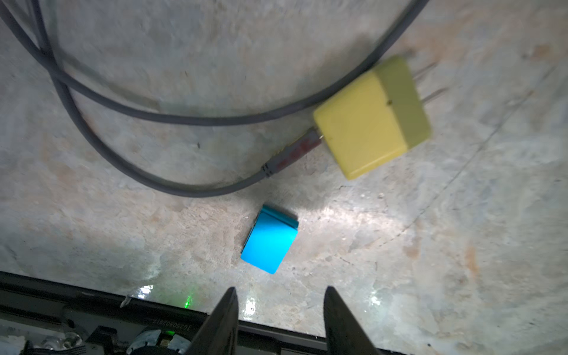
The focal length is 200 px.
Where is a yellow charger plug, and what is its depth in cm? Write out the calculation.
Location: (371, 121)
Edges: (354, 80), (395, 157)
Apparent span = √((395 - 354)² + (157 - 80)²) = 87 px
Physical span ≈ 4.1 cm
Depth = focal length × physical span / apparent span = 200 × 4.1 / 87 = 9.4 cm
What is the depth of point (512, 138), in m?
0.118
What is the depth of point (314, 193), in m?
0.136
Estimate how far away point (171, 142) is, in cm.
13.2
